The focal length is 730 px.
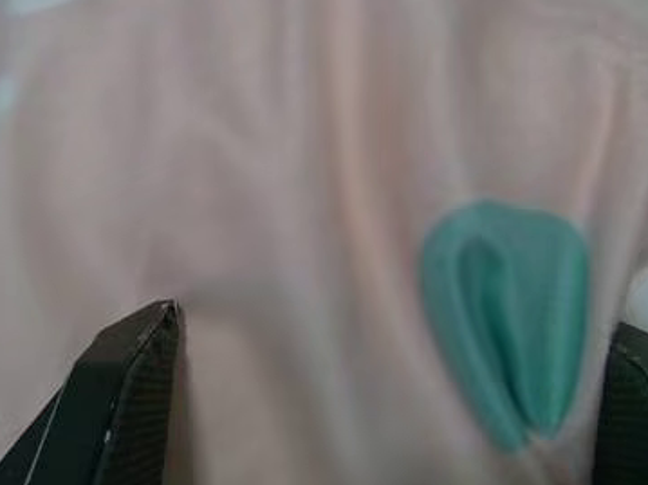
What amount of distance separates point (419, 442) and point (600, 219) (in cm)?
3.9

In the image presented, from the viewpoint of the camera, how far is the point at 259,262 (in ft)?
0.350

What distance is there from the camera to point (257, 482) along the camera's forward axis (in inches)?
3.82

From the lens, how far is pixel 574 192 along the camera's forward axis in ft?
0.338

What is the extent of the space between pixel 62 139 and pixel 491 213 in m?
0.074

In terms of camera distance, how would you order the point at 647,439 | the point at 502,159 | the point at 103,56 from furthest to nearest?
the point at 103,56
the point at 502,159
the point at 647,439

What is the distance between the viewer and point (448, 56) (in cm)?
11.6

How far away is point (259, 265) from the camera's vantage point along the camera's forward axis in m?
0.106

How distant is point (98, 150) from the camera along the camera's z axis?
0.123m

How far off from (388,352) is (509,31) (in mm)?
60

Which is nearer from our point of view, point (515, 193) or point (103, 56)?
point (515, 193)

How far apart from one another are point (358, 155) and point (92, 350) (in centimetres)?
4.7

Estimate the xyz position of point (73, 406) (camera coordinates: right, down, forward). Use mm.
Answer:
(-28, 18, 80)

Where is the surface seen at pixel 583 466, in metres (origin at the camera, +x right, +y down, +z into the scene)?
(0.031, 0.027, 0.089)

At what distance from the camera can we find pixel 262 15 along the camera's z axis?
12.9 centimetres

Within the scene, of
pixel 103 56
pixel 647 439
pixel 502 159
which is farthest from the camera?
pixel 103 56

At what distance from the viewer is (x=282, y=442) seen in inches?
3.86

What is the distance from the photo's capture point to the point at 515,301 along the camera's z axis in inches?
3.71

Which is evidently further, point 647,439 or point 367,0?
point 367,0

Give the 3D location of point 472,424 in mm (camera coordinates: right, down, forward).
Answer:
(18, 23, 91)

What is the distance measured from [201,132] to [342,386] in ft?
0.158

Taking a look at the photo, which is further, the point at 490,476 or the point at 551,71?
the point at 551,71

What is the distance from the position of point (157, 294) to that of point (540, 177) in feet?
0.192
